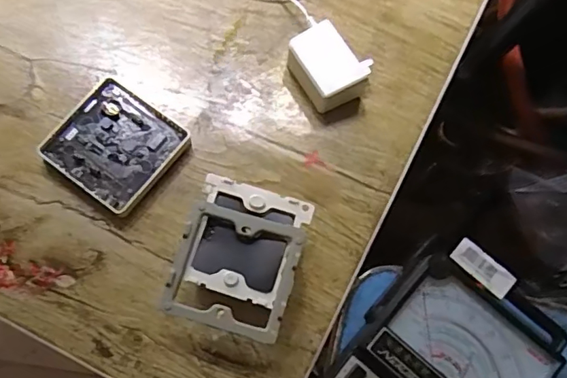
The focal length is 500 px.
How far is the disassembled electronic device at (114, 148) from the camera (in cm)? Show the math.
Endpoints: (151, 107), (75, 190)
Real size ≈ 8.9 cm
Apparent size = √((151 − 75)² + (190 − 107)²) = 113 px
Distance from the camera = focal length × real size / apparent size = 500 × 8.9 / 113 = 39.4 cm
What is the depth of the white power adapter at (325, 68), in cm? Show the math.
Endpoints: (305, 29), (355, 100)
Real size ≈ 7.1 cm
Apparent size = √((355 − 305)² + (100 − 29)²) = 87 px
Distance from the camera = focal length × real size / apparent size = 500 × 7.1 / 87 = 40.8 cm
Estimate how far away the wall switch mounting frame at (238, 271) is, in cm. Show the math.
Endpoints: (260, 188), (215, 330)
Real size ≈ 10.8 cm
Apparent size = √((260 − 215)² + (330 − 188)²) = 149 px
Distance from the camera = focal length × real size / apparent size = 500 × 10.8 / 149 = 36.2 cm
